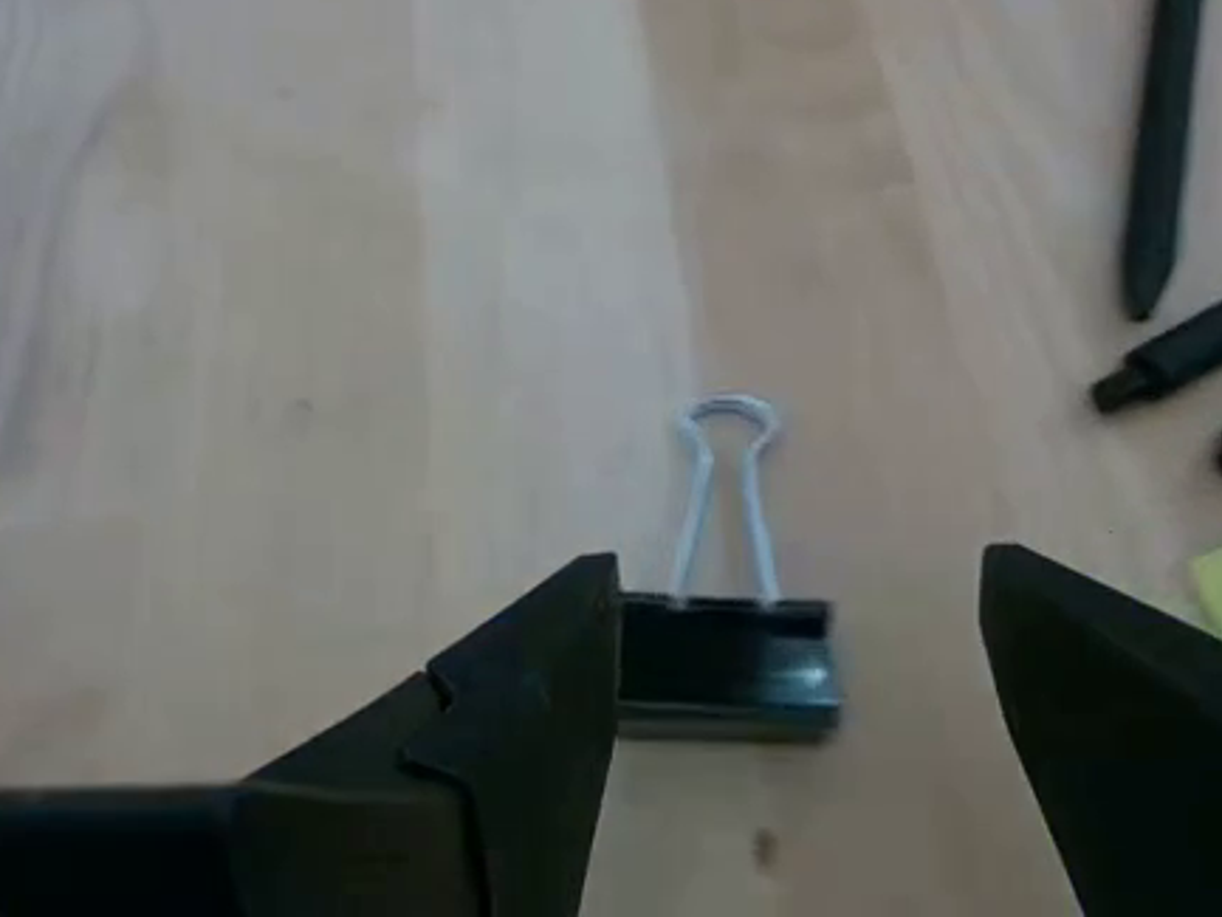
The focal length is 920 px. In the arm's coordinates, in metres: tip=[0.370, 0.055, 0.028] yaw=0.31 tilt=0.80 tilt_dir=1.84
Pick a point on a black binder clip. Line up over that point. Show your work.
Black binder clip: at (726, 670)
Going straight down, the gripper lands at: (773, 626)
Gap right in the image ≈ -0.006 m
Gap up in the image ≈ -0.006 m
Image right, in the arm's axes = (cos(yaw), sin(yaw)) = (cos(0.31), sin(0.31)) = (0.952, 0.305)
Image up, in the arm's axes = (-sin(yaw), cos(yaw)) = (-0.305, 0.952)
Move = gap right · image right + gap up · image up = -0.006 · (0.952, 0.305) + (-0.006) · (-0.305, 0.952) = (-0.004, -0.008) m
Goal = tip + move = (0.370, 0.055) + (-0.004, -0.008) = (0.366, 0.047) m
Distance to move = √((-0.004)² + (-0.008)²) = 0.009 m
Lined up before the move (within 0.02 m)? 0.009 < 0.02, so yes
